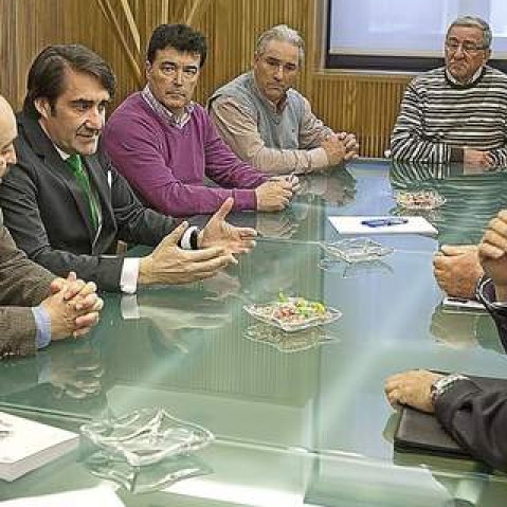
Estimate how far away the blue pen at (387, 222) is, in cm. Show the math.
Edges: (360, 223), (408, 220)
Real size parallel to the image plane ≈ 17.2 cm
Apparent size = √((408 − 360)² + (223 − 220)²) = 48 px
Focal length ≈ 1060 px
Distance from the camera = focal length × real size / apparent size = 1060 × 17.2 / 48 = 379.8 cm
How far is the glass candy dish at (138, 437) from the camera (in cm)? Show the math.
Edges: (80, 427), (213, 440)
Real size parallel to the image plane ≈ 24.6 cm
Apparent size = √((213 − 80)² + (440 − 427)²) = 134 px
Distance from the camera = focal length × real size / apparent size = 1060 × 24.6 / 134 = 194.6 cm
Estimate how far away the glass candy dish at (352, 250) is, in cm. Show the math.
Edges: (323, 250), (391, 250)
Real size parallel to the image plane ≈ 21.8 cm
Apparent size = 391 − 323 = 68 px
Distance from the camera = focal length × real size / apparent size = 1060 × 21.8 / 68 = 339.8 cm
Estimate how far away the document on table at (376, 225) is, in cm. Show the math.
Edges: (331, 225), (433, 226)
Real size parallel to the image plane ≈ 36.1 cm
Apparent size = √((433 − 331)² + (226 − 225)²) = 102 px
Distance from the camera = focal length × real size / apparent size = 1060 × 36.1 / 102 = 375.2 cm
